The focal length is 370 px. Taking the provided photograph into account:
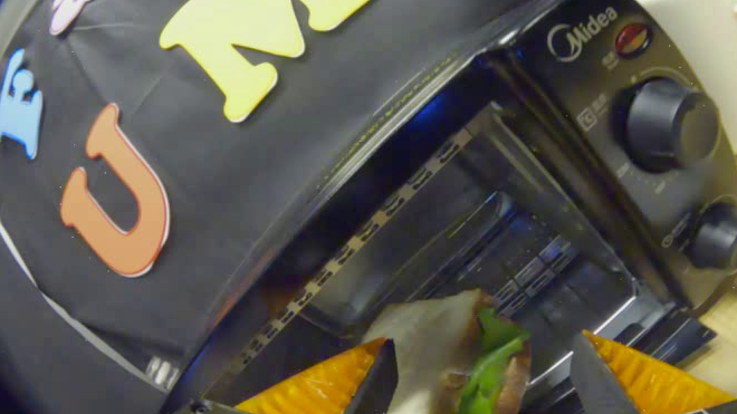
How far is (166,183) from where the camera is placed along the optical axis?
58.4 centimetres

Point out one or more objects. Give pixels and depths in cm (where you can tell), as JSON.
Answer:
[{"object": "sandwich", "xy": [452, 378]}, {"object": "electric oven", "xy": [530, 172]}, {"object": "white toaster", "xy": [720, 44], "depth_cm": 11.2}]

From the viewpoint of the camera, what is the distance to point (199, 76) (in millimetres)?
533

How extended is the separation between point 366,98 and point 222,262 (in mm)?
403

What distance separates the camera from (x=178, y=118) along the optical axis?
55.4 cm

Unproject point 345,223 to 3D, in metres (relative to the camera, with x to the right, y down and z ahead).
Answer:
(-0.007, 0.006, 0.107)

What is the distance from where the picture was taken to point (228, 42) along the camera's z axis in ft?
1.689

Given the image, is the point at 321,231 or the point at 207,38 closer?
the point at 321,231

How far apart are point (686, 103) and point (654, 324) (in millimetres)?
134

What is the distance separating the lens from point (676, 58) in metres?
0.079

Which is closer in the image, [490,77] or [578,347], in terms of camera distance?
[490,77]

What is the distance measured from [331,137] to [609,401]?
1.681ft

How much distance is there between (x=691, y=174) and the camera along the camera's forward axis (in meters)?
0.095

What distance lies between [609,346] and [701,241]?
6.6 centimetres

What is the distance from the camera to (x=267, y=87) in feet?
1.735

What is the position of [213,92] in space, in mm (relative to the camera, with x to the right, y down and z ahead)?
(-273, -209, 539)

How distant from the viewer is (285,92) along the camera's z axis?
0.527m

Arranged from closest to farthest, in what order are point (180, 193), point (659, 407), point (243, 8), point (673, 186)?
point (659, 407)
point (673, 186)
point (243, 8)
point (180, 193)
